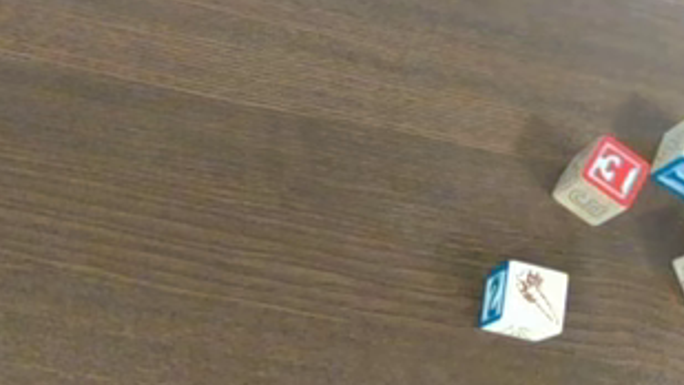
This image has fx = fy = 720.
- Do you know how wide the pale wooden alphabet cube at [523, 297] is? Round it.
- 0.04 m
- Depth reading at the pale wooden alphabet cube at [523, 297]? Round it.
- 0.34 m
